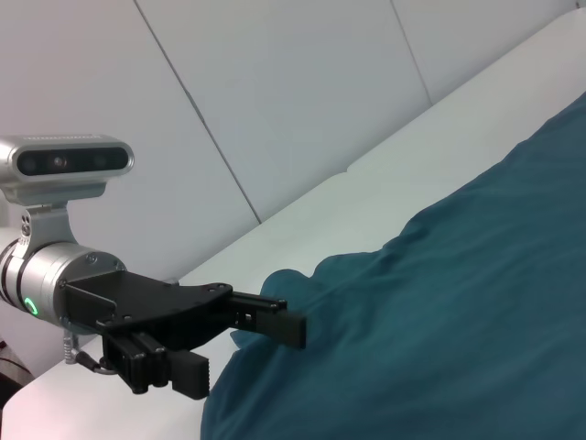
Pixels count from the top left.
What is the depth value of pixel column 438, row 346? 41 cm
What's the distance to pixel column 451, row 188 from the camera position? 66 cm
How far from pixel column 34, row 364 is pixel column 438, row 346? 61 cm
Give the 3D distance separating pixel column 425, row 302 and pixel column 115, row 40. 56 cm
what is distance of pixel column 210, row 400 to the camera 48 cm
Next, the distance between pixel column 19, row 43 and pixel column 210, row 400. 53 cm
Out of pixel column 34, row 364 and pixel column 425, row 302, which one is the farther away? Pixel column 34, row 364
